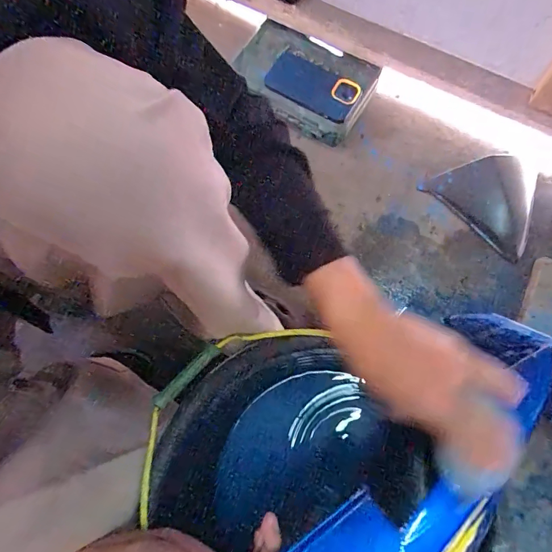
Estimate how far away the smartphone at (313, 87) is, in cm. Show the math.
Edges: (271, 66), (353, 106)
True size parallel to the image plane ~ 16.7 cm
Size in pixels = sqrt((353 - 271)**2 + (106 - 66)**2) = 91 px
Focal length ~ 380 px
Distance = focal length * true size / size in pixels = 380 * 16.7 / 91 = 69.7 cm
